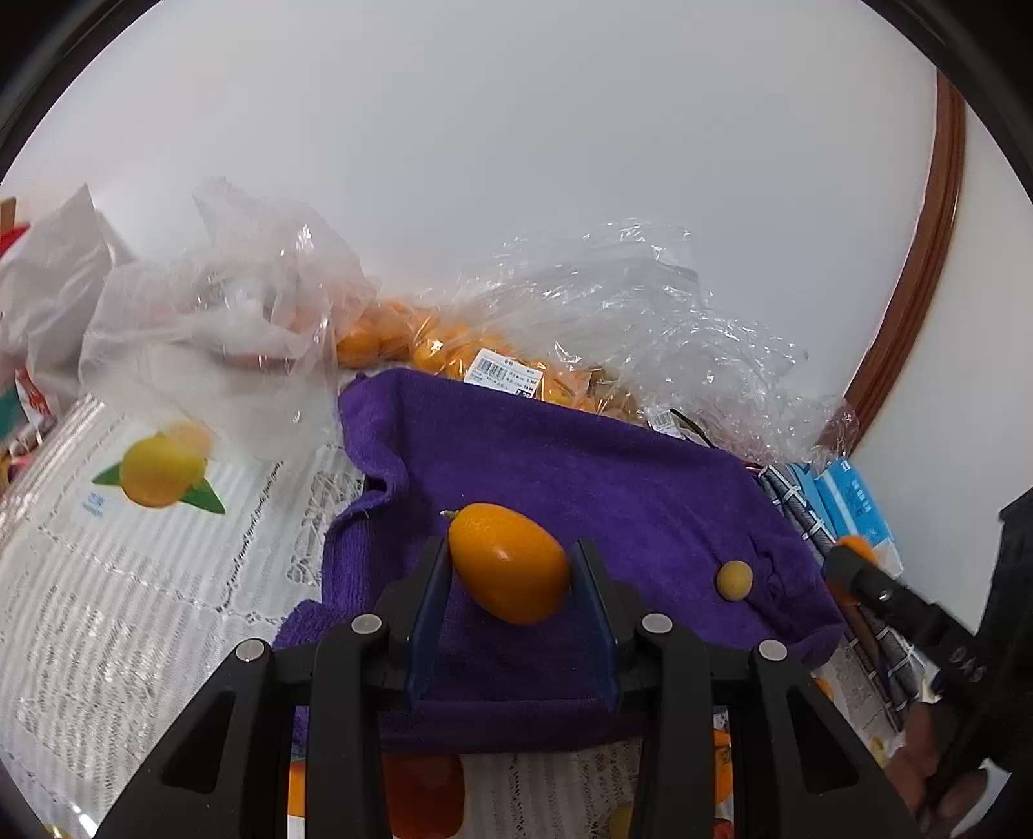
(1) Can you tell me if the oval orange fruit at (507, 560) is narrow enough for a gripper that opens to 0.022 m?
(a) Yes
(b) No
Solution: (b)
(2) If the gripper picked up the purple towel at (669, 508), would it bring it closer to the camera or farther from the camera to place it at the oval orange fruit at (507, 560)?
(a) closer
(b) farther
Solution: (a)
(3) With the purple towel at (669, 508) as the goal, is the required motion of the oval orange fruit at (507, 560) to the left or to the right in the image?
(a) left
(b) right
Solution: (b)
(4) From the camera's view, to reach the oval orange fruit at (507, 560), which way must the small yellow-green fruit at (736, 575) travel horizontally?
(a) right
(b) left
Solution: (b)
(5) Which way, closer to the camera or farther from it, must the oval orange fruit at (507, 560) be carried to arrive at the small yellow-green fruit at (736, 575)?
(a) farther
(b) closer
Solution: (a)
